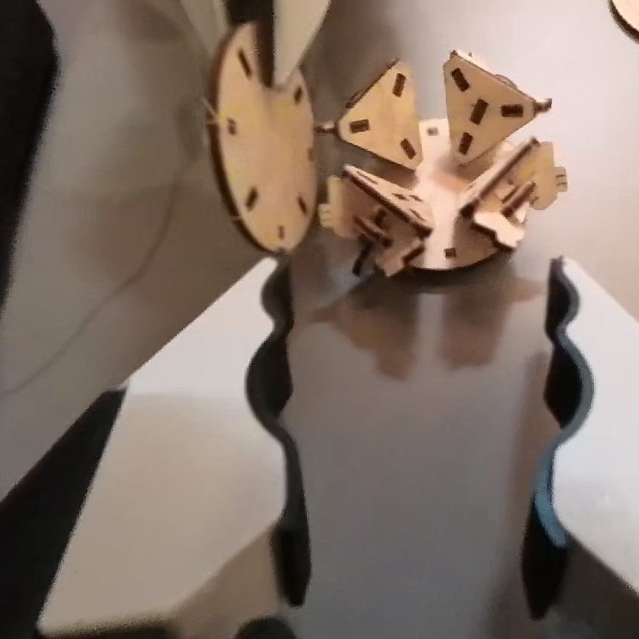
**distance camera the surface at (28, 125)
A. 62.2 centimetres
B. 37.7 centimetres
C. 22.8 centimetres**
C

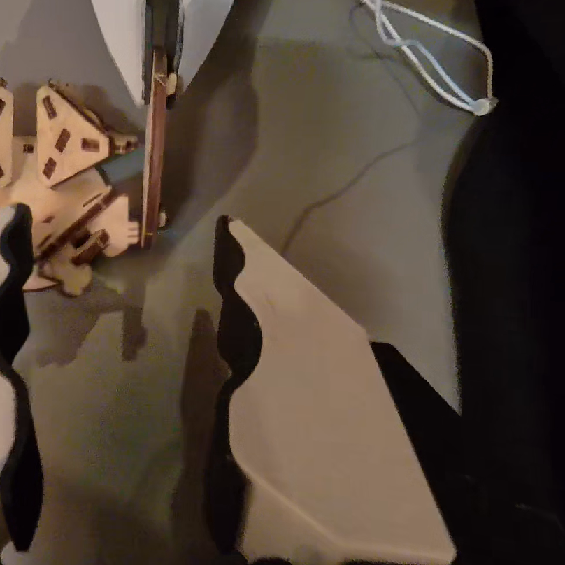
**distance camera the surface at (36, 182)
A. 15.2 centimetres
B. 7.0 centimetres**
A

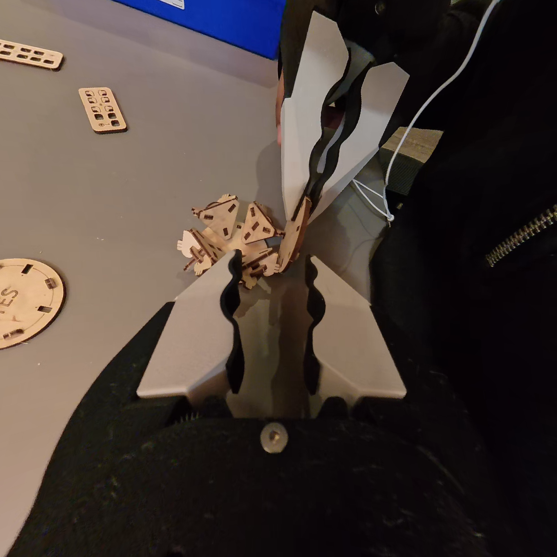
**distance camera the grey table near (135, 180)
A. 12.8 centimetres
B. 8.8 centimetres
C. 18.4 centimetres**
C

